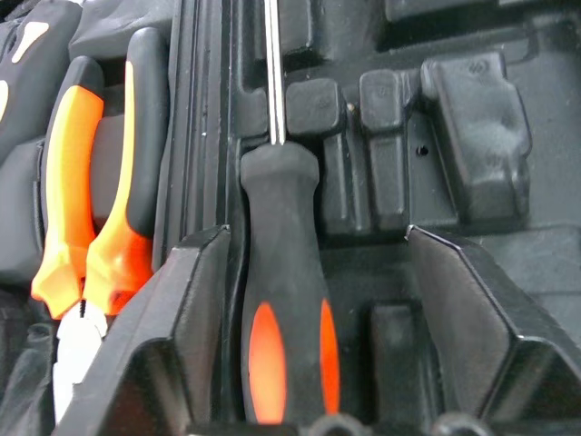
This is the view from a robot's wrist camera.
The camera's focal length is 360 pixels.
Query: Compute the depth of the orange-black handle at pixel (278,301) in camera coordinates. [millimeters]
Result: 91
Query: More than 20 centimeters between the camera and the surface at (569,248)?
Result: No
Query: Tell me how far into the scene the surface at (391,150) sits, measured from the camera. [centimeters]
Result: 10
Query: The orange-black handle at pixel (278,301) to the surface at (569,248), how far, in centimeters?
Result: 8
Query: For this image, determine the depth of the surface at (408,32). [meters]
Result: 0.12
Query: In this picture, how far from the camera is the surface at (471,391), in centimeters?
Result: 7
